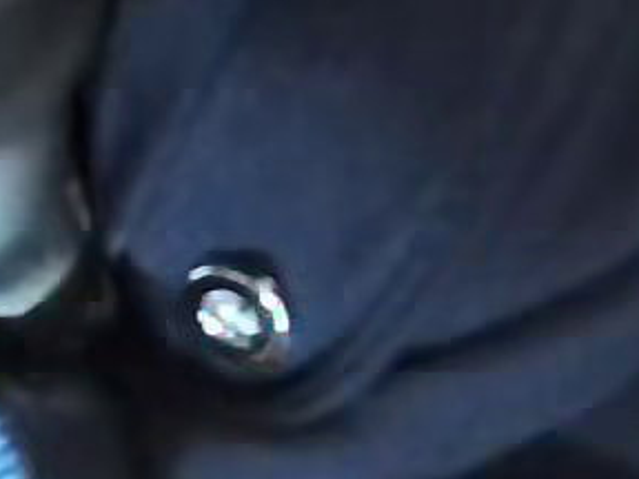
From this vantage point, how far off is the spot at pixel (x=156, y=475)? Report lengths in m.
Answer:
Approximately 0.085 m
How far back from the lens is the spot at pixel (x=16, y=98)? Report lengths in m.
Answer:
Approximately 0.063 m
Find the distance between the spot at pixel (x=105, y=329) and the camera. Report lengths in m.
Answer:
Approximately 0.082 m
